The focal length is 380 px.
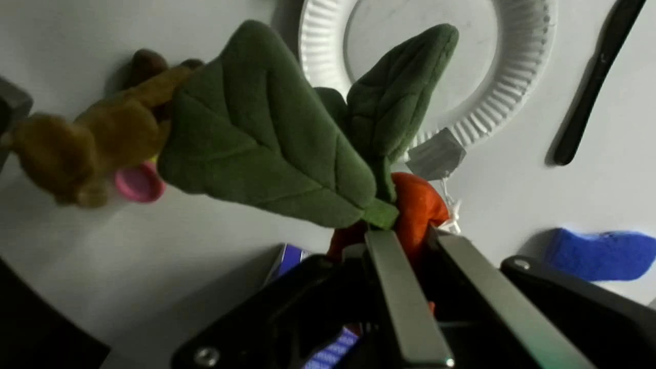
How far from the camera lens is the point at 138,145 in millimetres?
311

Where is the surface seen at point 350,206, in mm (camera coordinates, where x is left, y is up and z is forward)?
(-6, -6, 118)

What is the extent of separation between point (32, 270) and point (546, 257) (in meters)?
0.680

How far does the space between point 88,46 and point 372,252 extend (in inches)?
15.19

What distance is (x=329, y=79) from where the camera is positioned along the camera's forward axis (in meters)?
0.362

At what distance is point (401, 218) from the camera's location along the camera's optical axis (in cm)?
13.0

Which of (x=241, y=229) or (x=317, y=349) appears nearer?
(x=317, y=349)

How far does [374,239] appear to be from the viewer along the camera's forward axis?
126mm

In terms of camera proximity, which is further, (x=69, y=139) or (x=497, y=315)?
(x=69, y=139)

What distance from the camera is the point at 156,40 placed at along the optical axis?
14.27 inches

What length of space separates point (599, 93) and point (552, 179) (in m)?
0.097

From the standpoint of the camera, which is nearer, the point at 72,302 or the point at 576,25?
the point at 576,25

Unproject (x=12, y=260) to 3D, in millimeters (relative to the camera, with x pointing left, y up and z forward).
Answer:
(434, -101, 514)

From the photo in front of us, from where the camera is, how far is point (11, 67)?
1.255 feet

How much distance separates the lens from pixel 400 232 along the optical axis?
0.423ft

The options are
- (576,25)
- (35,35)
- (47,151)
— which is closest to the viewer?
(47,151)

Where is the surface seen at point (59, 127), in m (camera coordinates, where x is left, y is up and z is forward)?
(0.161, 0.035, 0.224)

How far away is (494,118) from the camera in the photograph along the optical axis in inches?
14.45

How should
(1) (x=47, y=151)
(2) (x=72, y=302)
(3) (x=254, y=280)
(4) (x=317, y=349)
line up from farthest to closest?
(2) (x=72, y=302) → (3) (x=254, y=280) → (1) (x=47, y=151) → (4) (x=317, y=349)

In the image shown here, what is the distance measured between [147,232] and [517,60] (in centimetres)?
45.9

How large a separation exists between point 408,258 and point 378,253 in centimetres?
1.5

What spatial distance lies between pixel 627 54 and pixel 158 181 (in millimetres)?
462

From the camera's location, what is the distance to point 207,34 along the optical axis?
357 millimetres
